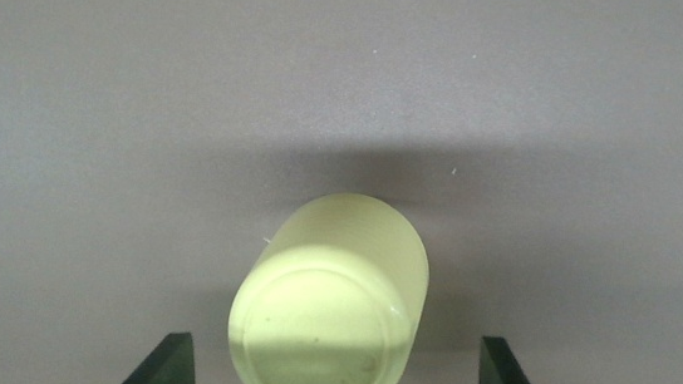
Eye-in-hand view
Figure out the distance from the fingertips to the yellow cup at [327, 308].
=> ~31 millimetres.
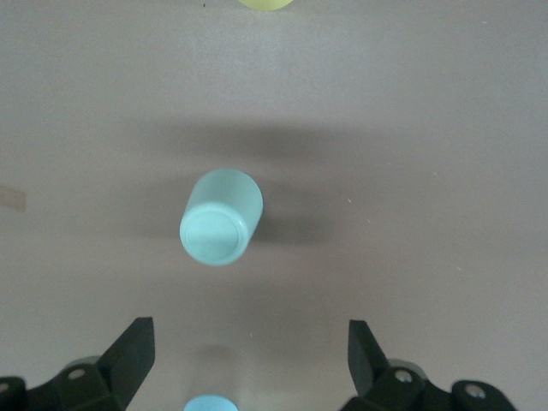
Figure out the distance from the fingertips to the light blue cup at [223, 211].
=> ~116 millimetres.
